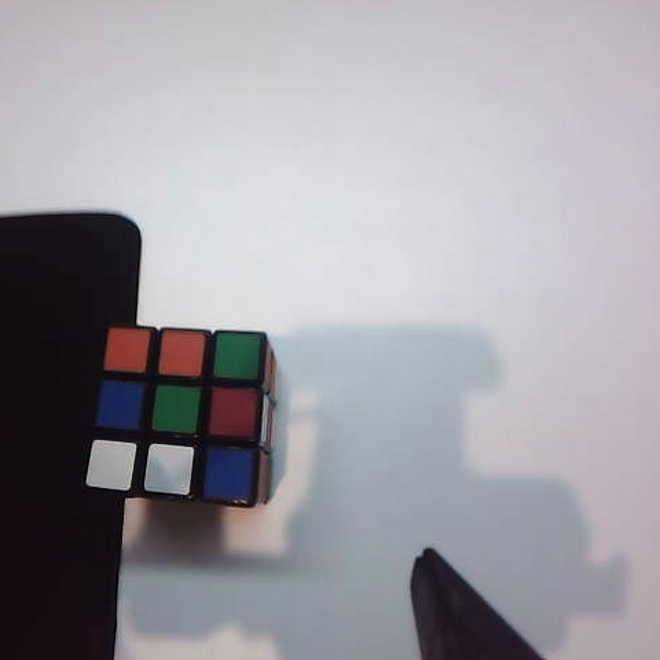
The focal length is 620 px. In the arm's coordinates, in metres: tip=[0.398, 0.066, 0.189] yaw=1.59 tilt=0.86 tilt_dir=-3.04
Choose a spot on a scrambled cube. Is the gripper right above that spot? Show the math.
Scrambled cube: at (184, 413)
Going straight down, the gripper lands at: (263, 542)
Gap right in the picture ≈ -0.022 m
Gap up in the picture ≈ 0.041 m
Picture right, in the arm's axes = (cos(yaw), sin(yaw)) = (cos(1.59), sin(1.59)) = (-0.019, 1.000)
Picture up, in the arm's axes = (-sin(yaw), cos(yaw)) = (-1.000, -0.019)
Move = gap right · picture right + gap up · picture up = -0.022 · (-0.019, 1.000) + 0.041 · (-1.000, -0.019) = (-0.041, -0.023) m
Target = tip + move = (0.398, 0.066) + (-0.041, -0.023) = (0.357, 0.043) m
Distance to move = √((-0.041)² + (-0.023)²) = 0.047 m
Lined up (within 0.02 m)? 0.047 ≥ 0.02, so no
